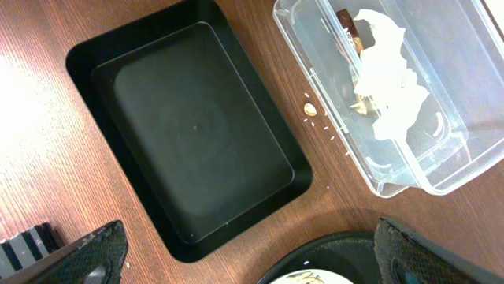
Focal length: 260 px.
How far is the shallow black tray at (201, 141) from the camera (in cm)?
31.1
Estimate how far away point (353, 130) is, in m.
0.366
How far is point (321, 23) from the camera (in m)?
0.373
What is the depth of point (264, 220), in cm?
33.4
